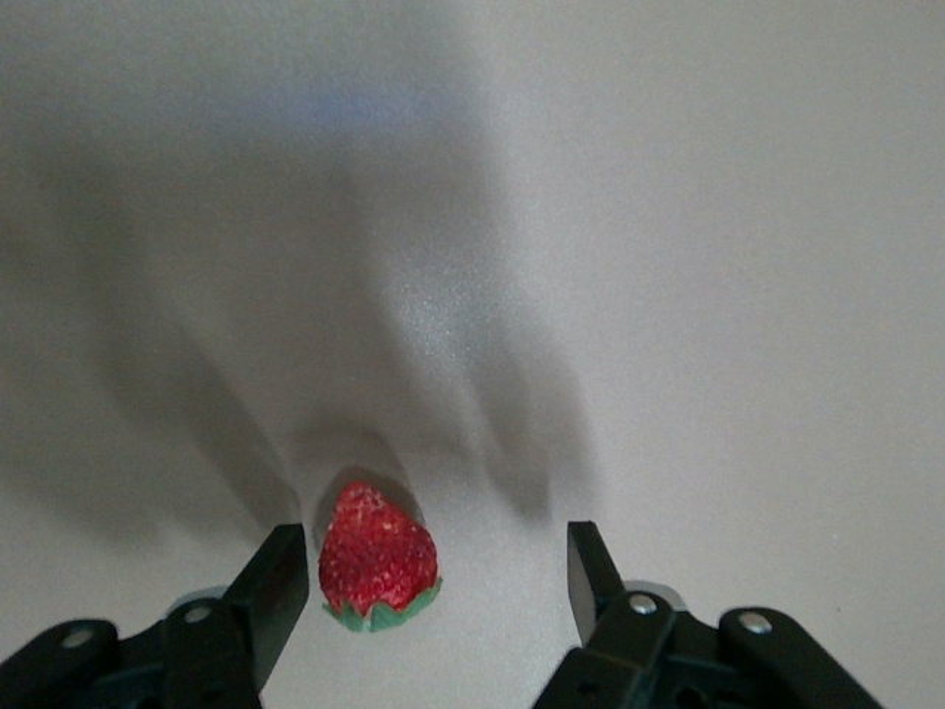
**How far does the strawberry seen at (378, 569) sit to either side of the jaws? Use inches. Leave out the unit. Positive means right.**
-0.5

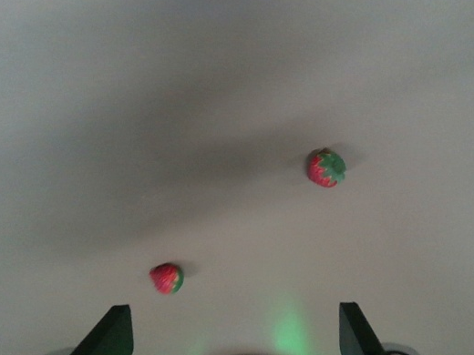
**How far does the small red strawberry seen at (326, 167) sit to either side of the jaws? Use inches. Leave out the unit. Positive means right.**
2.8

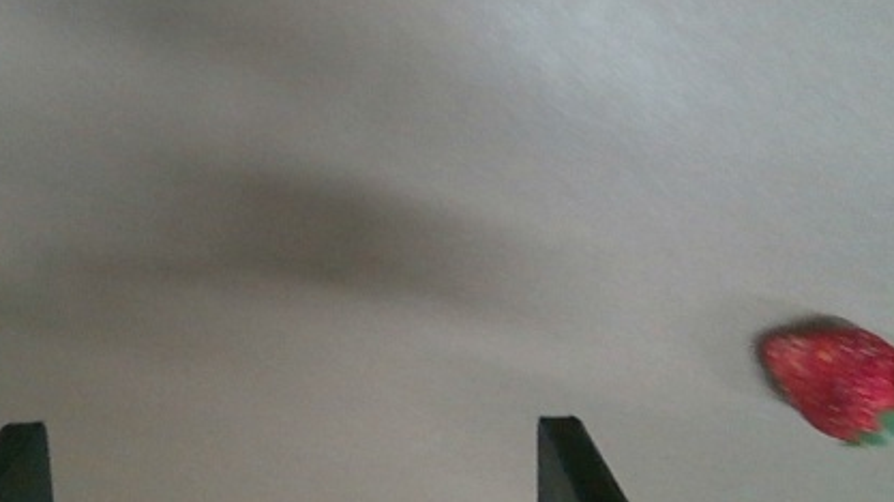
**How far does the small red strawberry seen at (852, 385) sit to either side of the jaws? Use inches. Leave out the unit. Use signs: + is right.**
5.9

